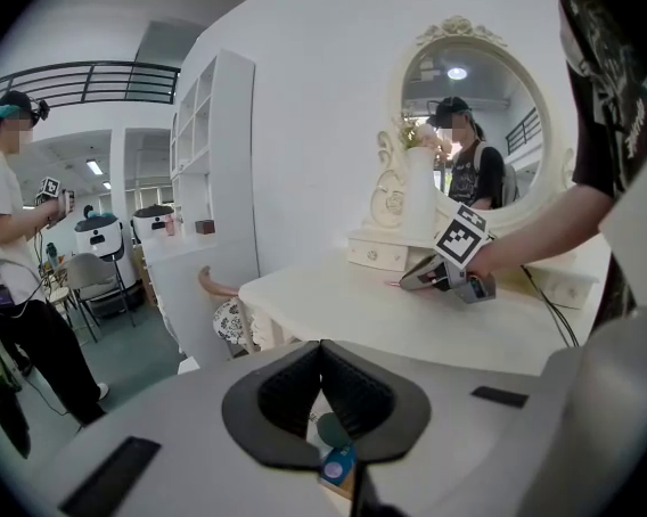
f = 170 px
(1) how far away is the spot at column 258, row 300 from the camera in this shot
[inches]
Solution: 12.7
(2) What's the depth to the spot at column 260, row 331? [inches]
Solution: 15.1
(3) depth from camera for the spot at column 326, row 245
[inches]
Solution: 28.9
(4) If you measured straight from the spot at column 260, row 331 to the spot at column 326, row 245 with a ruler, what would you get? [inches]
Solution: 17.9
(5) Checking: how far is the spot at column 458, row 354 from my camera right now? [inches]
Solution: 7.0
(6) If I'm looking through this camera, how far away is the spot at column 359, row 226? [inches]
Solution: 24.5
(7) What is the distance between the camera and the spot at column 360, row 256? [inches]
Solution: 19.4
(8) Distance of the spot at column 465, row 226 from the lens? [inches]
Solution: 8.3
